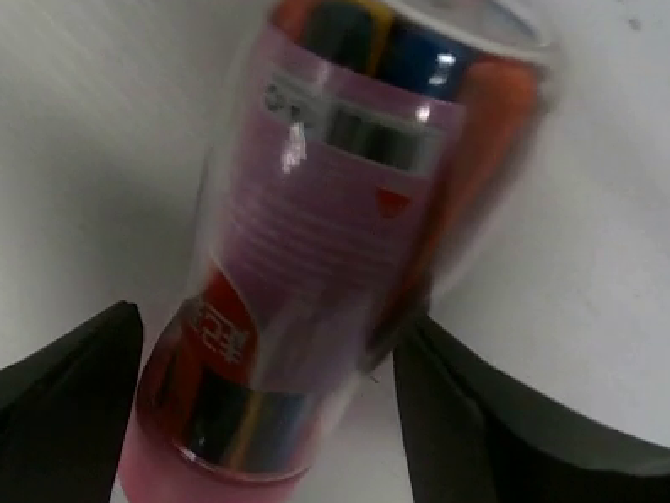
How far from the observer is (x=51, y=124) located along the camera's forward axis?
13.3 centimetres

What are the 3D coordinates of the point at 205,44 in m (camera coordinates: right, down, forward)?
(-0.025, -0.039, 0.123)

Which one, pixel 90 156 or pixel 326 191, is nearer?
pixel 326 191

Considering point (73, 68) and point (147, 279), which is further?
point (147, 279)

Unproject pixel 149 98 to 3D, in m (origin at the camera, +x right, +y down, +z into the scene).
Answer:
(-0.037, -0.030, 0.129)

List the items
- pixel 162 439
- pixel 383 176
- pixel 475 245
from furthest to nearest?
pixel 475 245
pixel 162 439
pixel 383 176

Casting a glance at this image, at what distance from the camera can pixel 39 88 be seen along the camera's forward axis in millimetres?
129

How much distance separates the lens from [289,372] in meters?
0.108

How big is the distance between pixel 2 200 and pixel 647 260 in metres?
0.142

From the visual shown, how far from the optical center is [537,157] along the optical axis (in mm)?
132

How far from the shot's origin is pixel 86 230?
14.8 centimetres

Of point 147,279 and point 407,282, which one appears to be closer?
point 407,282

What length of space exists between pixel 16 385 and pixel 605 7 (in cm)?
11.3

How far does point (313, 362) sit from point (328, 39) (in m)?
0.051

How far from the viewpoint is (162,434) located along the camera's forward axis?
0.123 metres

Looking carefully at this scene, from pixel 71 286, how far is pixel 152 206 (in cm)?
3.3

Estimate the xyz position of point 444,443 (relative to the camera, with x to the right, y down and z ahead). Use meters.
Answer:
(0.017, 0.030, 0.105)

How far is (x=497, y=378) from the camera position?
0.102m

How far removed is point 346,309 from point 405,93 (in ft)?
0.114

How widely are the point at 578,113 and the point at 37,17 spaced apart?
0.340 ft

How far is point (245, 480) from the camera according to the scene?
12.5cm

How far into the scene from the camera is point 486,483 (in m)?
0.083

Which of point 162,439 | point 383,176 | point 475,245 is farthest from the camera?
point 475,245
